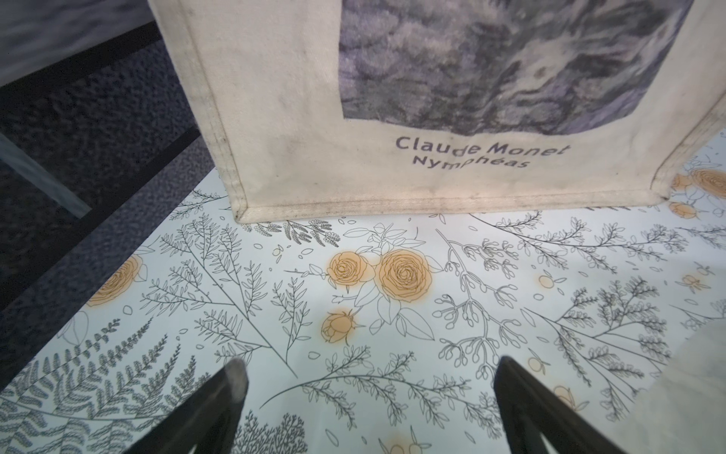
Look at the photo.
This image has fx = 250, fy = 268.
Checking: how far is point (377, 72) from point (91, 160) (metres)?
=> 0.242 m.
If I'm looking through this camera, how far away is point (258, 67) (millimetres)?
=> 138 mm.
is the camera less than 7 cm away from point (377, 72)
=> No.
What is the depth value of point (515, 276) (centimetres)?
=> 17.9 cm.
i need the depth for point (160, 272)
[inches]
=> 7.5 in.
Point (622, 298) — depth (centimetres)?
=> 16.8 cm.
